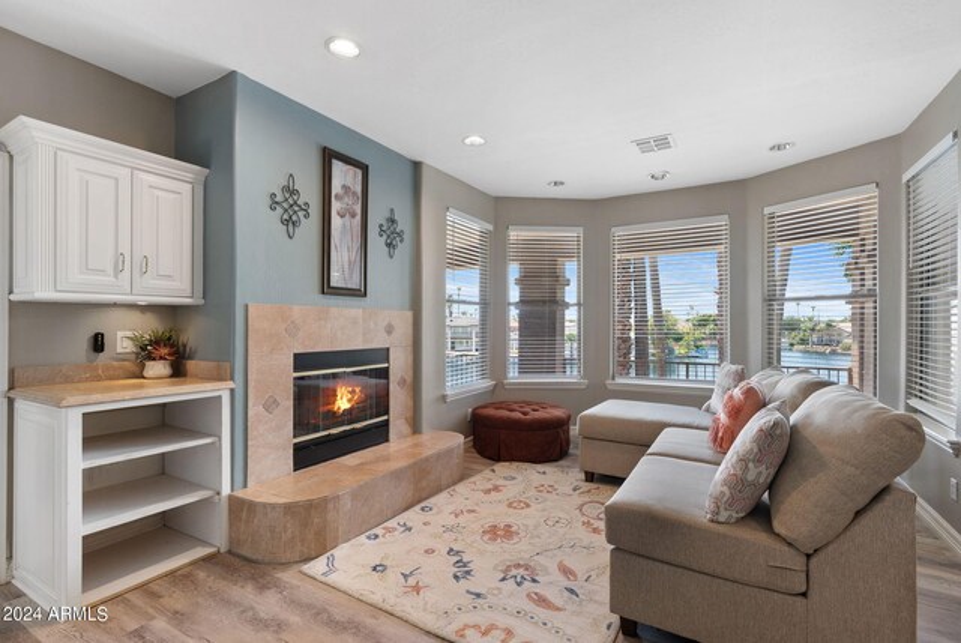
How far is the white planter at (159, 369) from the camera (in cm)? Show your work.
Edges: (142, 370), (173, 370)
Actual size ≈ 17.8 cm
Apparent size = 173 - 142 = 31 px
Focal length ≈ 470 px
Depth = focal length * actual size / apparent size = 470 * 17.8 / 31 = 269.9 cm
